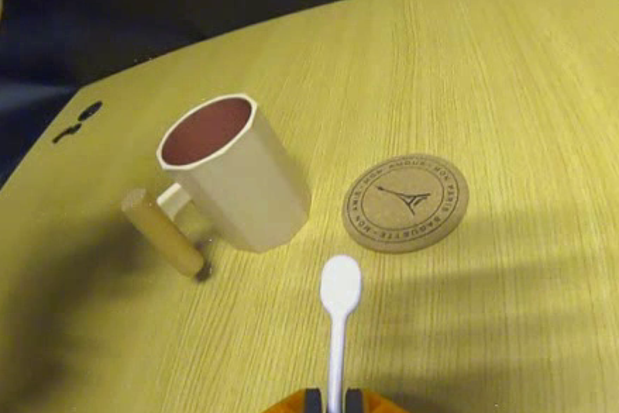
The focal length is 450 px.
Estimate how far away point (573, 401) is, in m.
0.178
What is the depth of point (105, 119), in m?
0.648
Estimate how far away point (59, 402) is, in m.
0.305
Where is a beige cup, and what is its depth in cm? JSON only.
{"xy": [222, 155], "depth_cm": 26.9}
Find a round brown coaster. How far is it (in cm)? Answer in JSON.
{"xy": [409, 193], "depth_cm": 32.0}
